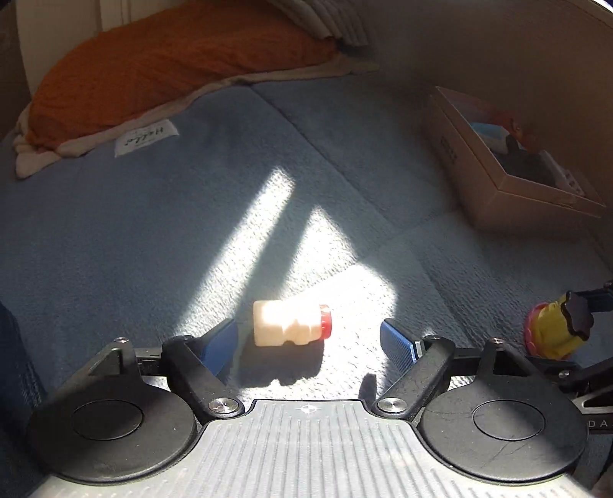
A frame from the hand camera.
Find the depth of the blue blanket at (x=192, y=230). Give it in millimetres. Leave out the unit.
205
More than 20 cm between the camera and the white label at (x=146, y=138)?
Yep.
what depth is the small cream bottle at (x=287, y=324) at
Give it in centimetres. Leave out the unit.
12.9
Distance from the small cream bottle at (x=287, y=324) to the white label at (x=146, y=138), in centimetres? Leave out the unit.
31.1
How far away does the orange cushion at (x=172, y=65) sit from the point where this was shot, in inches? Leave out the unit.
13.0
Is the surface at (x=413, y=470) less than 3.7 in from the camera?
Yep.
